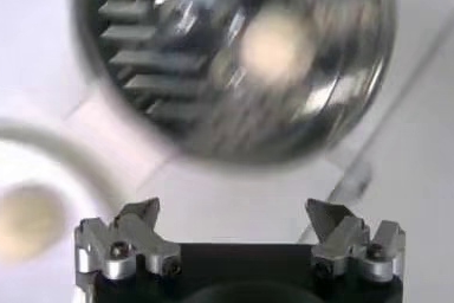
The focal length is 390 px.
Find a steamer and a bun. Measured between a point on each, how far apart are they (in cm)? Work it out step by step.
Steamer: pixel (177, 27), depth ≈ 37.6 cm
Bun: pixel (273, 43), depth ≈ 39.5 cm
Offset across the image ≈ 9.5 cm
Depth offset = 39.5 − 37.6 = 1.9 cm
Straight-line distance = √(offset across the image² + depth offset²) = √(9.5² + 1.9²) = 9.7 cm
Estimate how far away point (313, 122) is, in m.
0.355
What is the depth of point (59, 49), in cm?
48.6
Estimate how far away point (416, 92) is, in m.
0.648
